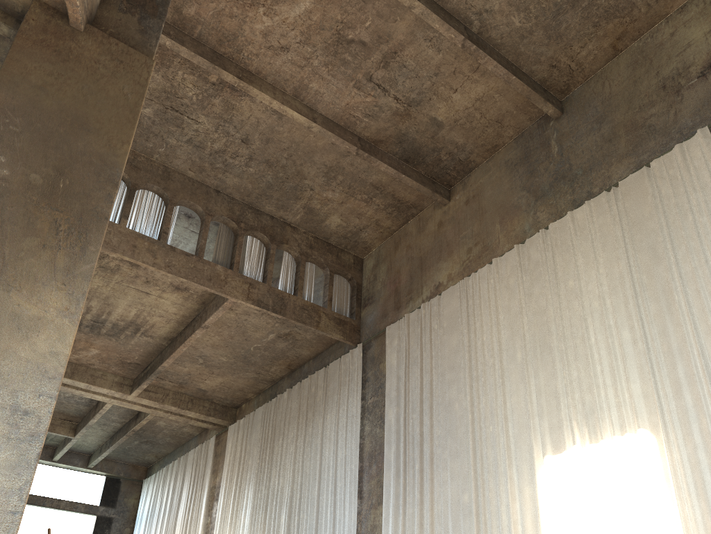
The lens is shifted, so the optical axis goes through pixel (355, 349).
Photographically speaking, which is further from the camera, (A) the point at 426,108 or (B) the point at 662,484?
(A) the point at 426,108

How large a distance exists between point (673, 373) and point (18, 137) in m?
8.05

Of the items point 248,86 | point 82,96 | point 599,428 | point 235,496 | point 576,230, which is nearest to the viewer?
point 82,96

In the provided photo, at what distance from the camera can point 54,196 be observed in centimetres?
479

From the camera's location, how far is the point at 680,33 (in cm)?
1024

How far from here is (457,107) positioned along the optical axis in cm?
1241

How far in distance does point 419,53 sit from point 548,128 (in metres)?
3.01

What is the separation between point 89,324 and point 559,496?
12834 millimetres

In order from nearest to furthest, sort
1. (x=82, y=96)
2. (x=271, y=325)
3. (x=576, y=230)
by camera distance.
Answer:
(x=82, y=96)
(x=576, y=230)
(x=271, y=325)

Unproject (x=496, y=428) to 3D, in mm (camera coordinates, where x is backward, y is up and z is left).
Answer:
(-10632, -1375, -2462)

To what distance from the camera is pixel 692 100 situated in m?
9.62

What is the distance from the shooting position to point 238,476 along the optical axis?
19.0 meters

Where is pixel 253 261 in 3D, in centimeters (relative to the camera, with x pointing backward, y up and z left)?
(-1506, 216, 253)

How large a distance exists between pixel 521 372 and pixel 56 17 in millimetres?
8293

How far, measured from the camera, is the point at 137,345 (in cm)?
1738

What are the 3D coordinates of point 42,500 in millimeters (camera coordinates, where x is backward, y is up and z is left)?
(-25150, -6229, 12921)

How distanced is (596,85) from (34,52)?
9.94 m

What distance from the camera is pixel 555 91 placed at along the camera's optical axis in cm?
1200

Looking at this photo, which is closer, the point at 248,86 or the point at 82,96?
the point at 82,96

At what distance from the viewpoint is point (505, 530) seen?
9821 millimetres

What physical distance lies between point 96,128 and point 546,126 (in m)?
9.68

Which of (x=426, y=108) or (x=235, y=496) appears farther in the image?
(x=235, y=496)

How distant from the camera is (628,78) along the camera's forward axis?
1089cm
